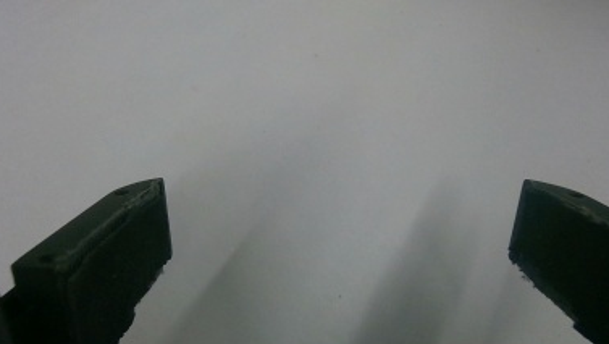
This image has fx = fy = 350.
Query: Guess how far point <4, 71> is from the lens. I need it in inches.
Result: Roughly 6.3 in.
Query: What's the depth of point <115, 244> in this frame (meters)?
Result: Roughly 0.067 m.
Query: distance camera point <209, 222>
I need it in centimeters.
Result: Roughly 12.8 cm.
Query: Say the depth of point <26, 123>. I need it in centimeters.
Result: Roughly 14.7 cm.
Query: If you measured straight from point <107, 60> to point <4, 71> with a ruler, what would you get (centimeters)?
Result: Roughly 4.5 cm.
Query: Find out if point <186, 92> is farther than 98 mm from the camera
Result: Yep.
